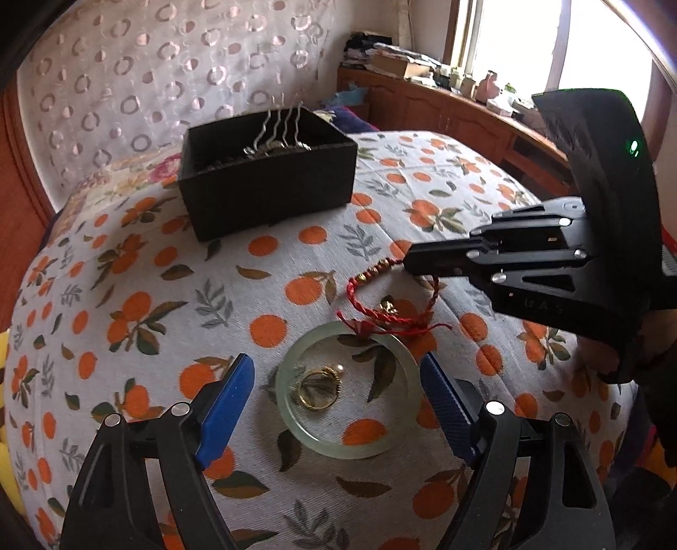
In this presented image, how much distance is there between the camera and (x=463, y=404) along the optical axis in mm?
73

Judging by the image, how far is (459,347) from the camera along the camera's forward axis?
139mm

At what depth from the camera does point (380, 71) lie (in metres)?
1.308

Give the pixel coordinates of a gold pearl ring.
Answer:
[320,387]

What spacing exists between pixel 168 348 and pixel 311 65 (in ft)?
7.149

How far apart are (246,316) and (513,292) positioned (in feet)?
0.452

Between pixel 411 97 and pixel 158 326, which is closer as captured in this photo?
pixel 158 326

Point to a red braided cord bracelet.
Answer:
(372, 296)

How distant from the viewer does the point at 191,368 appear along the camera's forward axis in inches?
4.72

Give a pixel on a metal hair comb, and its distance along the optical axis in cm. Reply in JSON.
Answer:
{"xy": [276, 144], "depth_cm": 15.4}

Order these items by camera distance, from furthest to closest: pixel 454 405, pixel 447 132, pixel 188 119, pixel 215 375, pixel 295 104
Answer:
pixel 295 104, pixel 188 119, pixel 447 132, pixel 215 375, pixel 454 405

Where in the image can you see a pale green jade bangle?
[292, 406]

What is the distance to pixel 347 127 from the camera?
1.048m

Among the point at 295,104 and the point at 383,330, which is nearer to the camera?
the point at 383,330

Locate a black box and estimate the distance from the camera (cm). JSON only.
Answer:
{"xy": [271, 191], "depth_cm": 16.7}

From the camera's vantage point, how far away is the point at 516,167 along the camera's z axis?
977 mm

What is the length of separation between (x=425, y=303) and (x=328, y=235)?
84 millimetres

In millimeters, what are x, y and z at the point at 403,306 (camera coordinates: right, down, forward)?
(40, 11, 154)

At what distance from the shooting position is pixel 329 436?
10.7cm

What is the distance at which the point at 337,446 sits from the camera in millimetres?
104

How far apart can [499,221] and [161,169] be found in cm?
109.8

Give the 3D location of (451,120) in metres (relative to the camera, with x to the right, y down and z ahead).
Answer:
(0.616, -0.908, 1.098)
